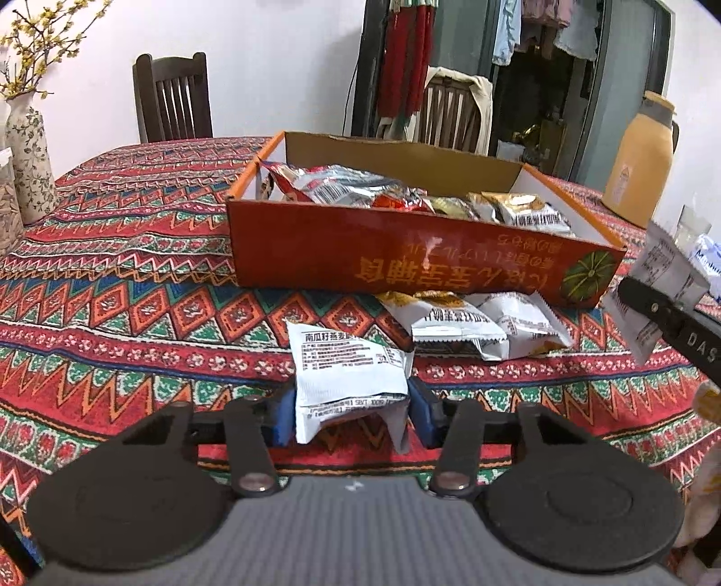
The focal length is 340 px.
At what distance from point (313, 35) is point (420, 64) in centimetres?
67.1

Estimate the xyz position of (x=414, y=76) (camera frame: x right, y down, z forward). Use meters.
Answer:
(0.256, -0.985, 1.230)

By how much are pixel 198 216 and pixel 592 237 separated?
0.402 metres

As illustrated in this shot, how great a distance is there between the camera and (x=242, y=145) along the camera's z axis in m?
0.556

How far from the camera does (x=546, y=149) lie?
313.8 cm

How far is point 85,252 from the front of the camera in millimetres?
254

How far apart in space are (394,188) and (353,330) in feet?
0.448

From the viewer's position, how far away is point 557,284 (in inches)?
9.54

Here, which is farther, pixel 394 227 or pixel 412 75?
pixel 412 75

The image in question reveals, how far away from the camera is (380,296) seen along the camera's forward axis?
24.0 cm

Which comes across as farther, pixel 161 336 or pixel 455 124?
pixel 455 124

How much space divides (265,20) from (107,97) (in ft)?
4.250

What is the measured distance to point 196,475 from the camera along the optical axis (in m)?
0.055

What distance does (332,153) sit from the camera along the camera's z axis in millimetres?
384

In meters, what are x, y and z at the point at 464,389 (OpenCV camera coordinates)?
(0.064, 0.052, 0.187)

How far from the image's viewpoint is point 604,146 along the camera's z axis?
1811 mm

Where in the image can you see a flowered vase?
(27, 153)

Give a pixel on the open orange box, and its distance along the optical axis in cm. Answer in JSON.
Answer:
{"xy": [406, 257], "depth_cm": 22.2}

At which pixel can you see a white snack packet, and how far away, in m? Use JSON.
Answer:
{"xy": [347, 365], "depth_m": 0.141}

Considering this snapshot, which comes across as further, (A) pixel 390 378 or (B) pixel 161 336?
(B) pixel 161 336
